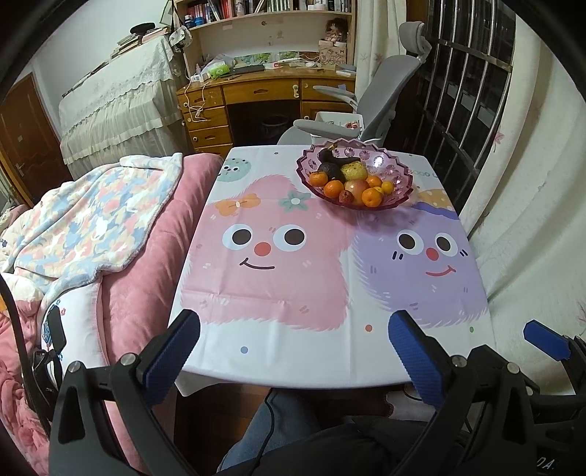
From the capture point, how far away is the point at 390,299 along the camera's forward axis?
378 millimetres

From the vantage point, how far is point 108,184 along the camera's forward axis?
2.768 ft

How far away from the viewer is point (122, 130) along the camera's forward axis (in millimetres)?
1173

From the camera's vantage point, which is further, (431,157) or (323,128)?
(431,157)

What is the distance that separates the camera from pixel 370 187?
46.8 centimetres

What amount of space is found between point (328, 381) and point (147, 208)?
2.662 feet

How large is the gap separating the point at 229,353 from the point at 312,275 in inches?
8.09

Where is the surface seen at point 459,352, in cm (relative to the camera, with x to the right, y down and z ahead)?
(31.5, 19.5, 30.2)

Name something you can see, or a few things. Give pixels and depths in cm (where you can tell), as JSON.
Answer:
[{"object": "flowered blanket", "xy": [92, 216]}, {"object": "pink quilt", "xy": [143, 283], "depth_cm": 55.8}, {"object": "pink glass fruit bowl", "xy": [397, 179]}, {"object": "cartoon tablecloth", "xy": [293, 278], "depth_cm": 41.3}, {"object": "dark avocado", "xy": [330, 169], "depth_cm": 48.4}, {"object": "grey office chair", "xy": [381, 95], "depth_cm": 68.0}]

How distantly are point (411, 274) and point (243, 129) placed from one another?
5.324ft

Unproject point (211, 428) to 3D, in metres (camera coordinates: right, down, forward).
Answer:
(-0.376, 0.849, 0.759)

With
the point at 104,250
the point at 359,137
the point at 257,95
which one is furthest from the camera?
the point at 257,95

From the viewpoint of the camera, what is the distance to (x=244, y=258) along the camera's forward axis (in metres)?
0.443

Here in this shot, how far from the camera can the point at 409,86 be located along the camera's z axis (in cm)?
78.0

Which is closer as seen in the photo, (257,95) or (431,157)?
(431,157)

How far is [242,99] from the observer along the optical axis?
3.908ft

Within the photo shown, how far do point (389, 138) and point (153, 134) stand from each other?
5.159 feet

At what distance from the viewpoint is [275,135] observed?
5.516 feet
